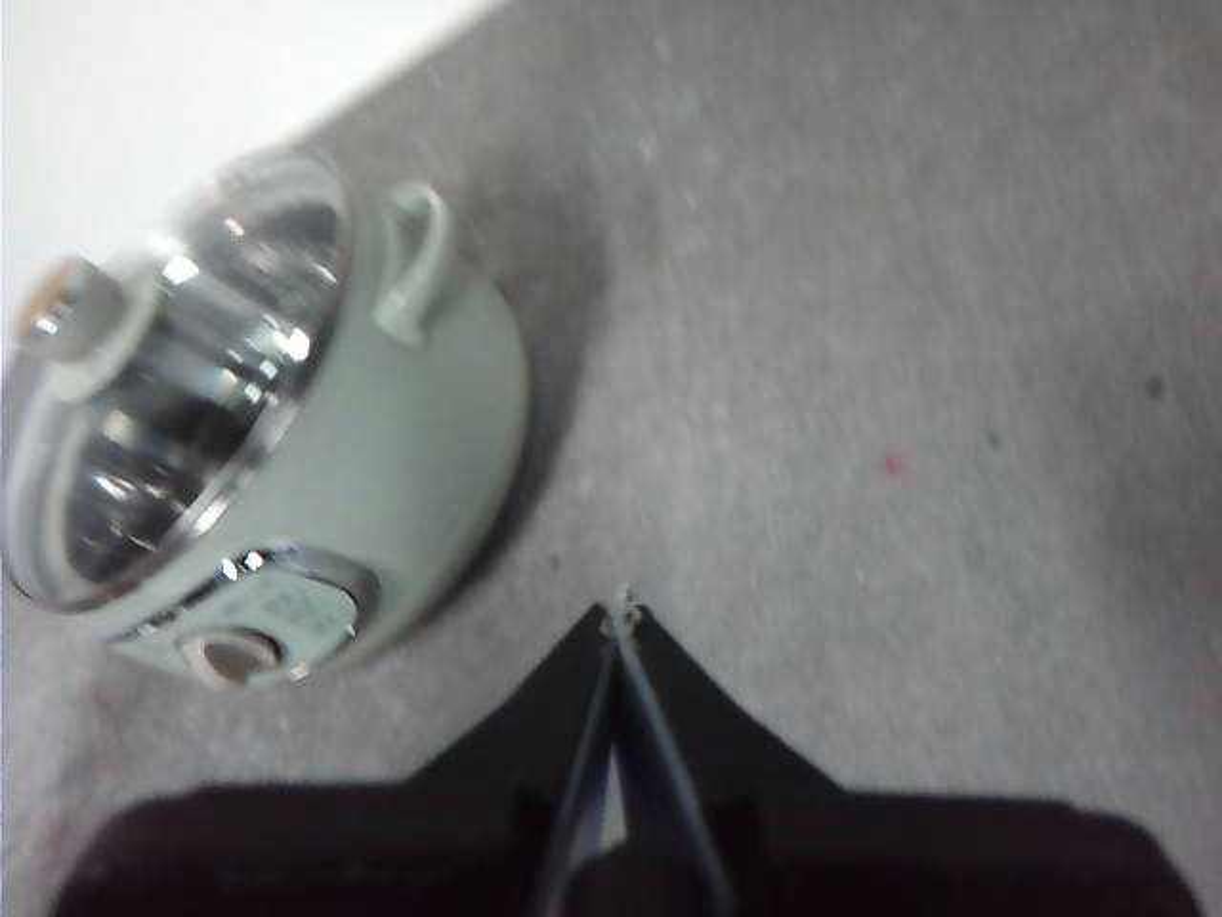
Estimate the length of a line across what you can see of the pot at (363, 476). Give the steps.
Actual size ≈ 22.9 cm
Opposite edges: (195, 679), (327, 165)
Size in pixels = √((327 - 195)² + (679 - 165)²) = 531 px
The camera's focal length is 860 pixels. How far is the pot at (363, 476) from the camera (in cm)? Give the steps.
Distance = focal length · actual size / size in pixels = 860 · 22.9 / 531 = 37.1 cm
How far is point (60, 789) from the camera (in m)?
0.55
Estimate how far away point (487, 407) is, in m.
0.40
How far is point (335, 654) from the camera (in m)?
0.38
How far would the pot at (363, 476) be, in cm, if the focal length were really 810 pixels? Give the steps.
Distance = focal length · actual size / size in pixels = 810 · 22.9 / 531 = 34.9 cm
